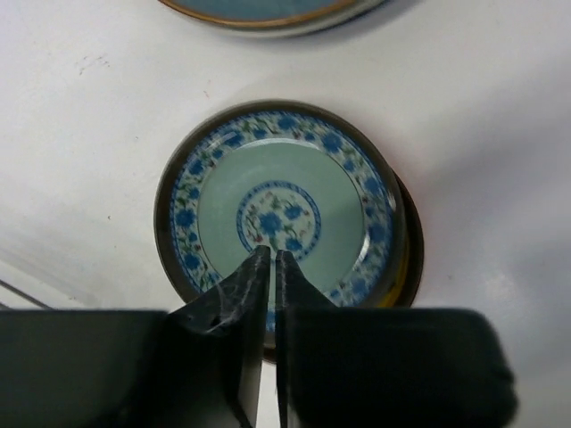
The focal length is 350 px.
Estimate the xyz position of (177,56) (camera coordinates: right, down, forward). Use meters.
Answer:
(-0.076, -0.113, 0.243)

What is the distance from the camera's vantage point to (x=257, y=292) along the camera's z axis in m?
0.113

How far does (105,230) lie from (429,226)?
0.235 metres

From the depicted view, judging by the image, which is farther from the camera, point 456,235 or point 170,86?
point 170,86

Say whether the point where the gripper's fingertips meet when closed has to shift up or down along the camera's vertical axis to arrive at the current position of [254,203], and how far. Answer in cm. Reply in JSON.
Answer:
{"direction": "up", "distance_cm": 2.5}

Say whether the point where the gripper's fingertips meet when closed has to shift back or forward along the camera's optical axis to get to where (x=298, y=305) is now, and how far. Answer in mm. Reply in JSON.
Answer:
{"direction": "back", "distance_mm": 65}

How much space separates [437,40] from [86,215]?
276mm

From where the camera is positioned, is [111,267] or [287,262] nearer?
[287,262]

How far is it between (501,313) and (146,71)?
0.949ft

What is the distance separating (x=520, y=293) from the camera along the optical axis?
0.215 m

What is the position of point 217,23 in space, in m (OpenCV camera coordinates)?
(-0.037, -0.106, 0.190)

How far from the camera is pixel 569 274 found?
0.209 metres

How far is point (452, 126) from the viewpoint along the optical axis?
0.214 meters

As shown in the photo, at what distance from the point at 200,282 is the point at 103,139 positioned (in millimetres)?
133

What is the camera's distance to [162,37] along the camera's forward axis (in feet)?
0.801

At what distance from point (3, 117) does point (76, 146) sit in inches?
2.77

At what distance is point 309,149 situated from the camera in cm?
21.2

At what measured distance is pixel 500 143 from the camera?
209mm

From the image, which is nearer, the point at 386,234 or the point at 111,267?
the point at 386,234

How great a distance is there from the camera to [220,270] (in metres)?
0.234

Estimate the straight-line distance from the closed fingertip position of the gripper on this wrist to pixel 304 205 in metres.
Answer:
0.078

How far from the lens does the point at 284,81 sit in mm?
231

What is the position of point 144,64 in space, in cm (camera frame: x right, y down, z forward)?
(-10.1, -10.9, 24.9)

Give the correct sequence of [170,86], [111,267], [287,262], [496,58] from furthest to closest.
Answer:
[111,267] → [170,86] → [496,58] → [287,262]

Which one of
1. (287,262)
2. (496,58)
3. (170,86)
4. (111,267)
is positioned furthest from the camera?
(111,267)

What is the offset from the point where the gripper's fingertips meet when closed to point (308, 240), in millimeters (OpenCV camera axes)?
(20, -2, 74)

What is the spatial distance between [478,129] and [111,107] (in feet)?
0.825
